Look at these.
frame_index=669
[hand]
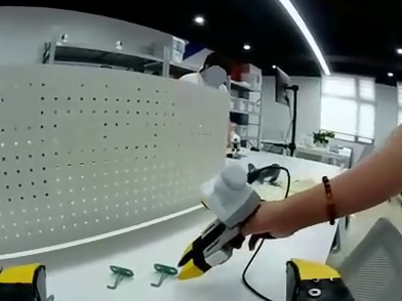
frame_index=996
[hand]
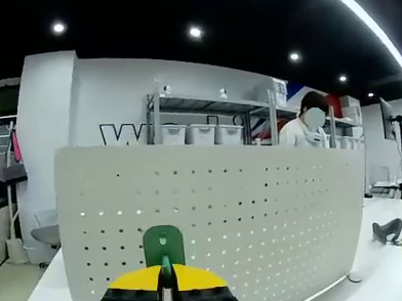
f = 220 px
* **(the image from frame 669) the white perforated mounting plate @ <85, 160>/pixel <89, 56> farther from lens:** Pixel <89, 56>.
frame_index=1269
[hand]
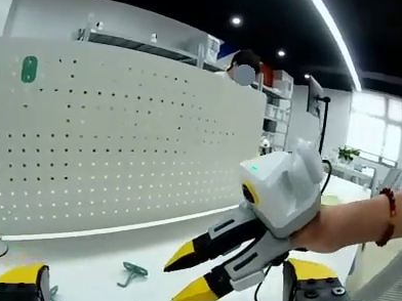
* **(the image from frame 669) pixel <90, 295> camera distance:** 0.8 ft.
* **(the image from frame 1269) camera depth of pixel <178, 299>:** 0.6 ft.
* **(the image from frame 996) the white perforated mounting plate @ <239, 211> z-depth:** 1.1 ft.
